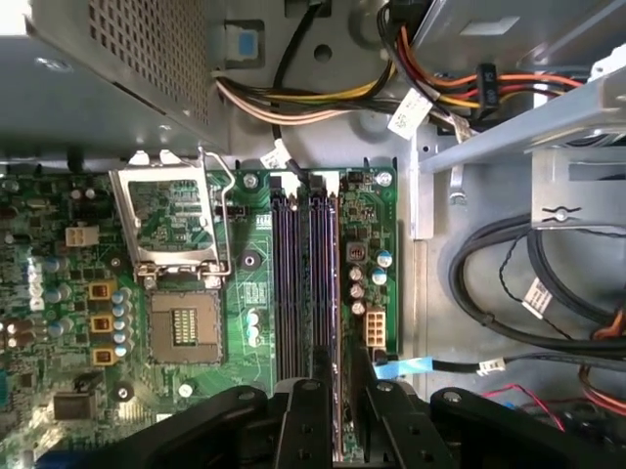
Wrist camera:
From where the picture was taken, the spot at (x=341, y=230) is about 20.9 cm away.
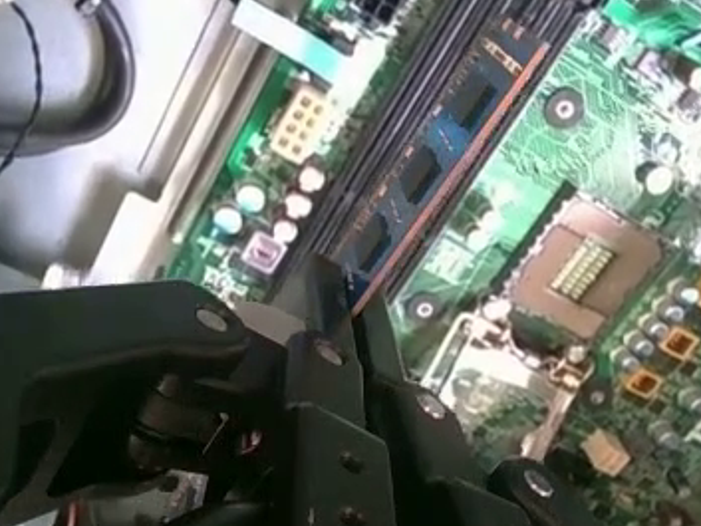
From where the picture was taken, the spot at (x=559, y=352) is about 27.0 cm away.
